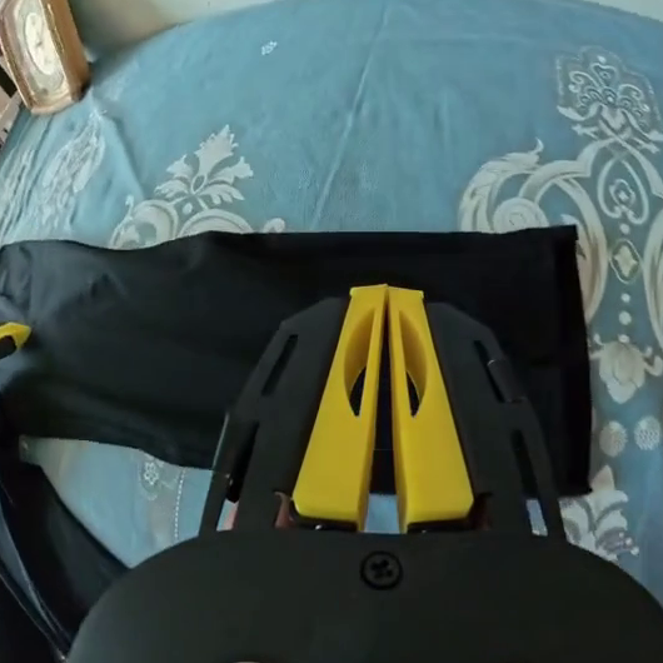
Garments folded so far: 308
Compare the spot at (504, 24) with the spot at (156, 135): which one is closer to the camera?
Answer:
the spot at (504, 24)
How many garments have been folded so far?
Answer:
308 garments
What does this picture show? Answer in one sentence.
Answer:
A black and yellow gripper is held over a piece of black clothing lying on a blue patterned cover.
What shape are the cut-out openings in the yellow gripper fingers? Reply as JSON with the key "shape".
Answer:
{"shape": "curved, like half an oval"}
The blue bedspread at (379, 78) is how far from the camera?
Answer:
22.0cm
Verify: the spot at (460, 259) has smaller depth from the camera than the spot at (118, 364).
Answer:
yes
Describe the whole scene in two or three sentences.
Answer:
A dark garment is spread out on a blue cover with pale, ornate floral designs. A gripper with two yellow fingers reaches in from the bottom, and another yellow tip shows at the left edge. A clock in a brownish frame stands in the top left corner.
